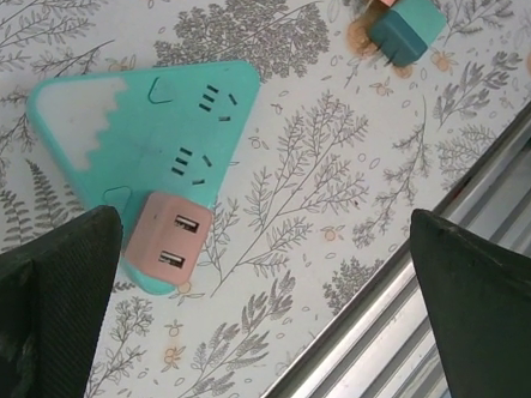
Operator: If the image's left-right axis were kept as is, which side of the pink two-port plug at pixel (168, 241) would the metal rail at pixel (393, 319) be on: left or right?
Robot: right
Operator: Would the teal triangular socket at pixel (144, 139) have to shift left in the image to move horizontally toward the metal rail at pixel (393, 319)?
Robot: no
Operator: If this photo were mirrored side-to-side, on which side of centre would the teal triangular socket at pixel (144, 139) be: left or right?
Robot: right
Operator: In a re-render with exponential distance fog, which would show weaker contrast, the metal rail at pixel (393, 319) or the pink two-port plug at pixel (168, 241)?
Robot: the metal rail
